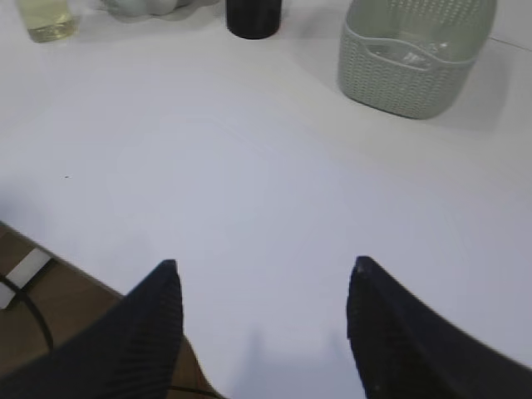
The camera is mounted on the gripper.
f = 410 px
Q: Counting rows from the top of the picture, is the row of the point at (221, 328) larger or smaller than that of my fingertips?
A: The row number is larger for the point at (221, 328).
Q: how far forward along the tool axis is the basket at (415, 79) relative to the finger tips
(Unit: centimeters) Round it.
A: I'd say 34 cm.
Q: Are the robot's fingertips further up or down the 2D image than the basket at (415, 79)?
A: The robot's fingertips are further down in the 2D image.
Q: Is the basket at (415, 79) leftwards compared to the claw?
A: no
